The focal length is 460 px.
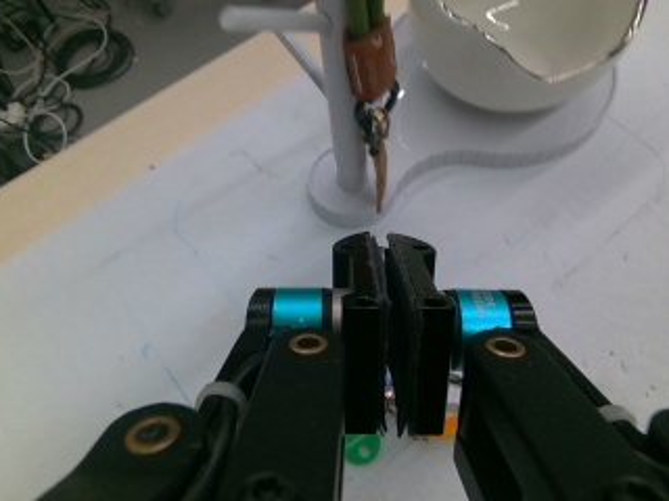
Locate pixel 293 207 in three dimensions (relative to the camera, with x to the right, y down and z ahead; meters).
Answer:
(-0.027, -0.029, 0.305)

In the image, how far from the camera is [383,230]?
0.963ft

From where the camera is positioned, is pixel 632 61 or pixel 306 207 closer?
pixel 306 207

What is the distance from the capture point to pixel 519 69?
0.802 ft

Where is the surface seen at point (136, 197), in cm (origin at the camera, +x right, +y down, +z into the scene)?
(-13.8, -3.7, 31.8)

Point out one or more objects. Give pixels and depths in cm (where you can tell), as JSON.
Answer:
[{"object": "brown charm", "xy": [368, 67], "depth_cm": 18.7}, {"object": "green ring", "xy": [360, 449]}, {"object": "white peg stand", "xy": [348, 147], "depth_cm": 25.0}]

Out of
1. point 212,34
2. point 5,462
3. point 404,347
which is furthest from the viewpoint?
point 212,34

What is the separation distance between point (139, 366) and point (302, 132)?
0.191 meters

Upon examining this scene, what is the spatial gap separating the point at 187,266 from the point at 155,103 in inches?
6.64

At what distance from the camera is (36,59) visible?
51.04 inches

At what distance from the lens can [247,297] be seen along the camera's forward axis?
28.1 cm

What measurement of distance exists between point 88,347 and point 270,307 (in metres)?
0.237

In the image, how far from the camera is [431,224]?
0.293 meters

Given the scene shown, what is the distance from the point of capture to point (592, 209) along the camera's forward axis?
0.950 feet

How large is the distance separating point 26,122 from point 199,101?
3.590ft

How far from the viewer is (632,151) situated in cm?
30.7

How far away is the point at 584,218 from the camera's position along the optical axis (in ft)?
0.944

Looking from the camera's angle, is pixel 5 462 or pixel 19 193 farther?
pixel 19 193
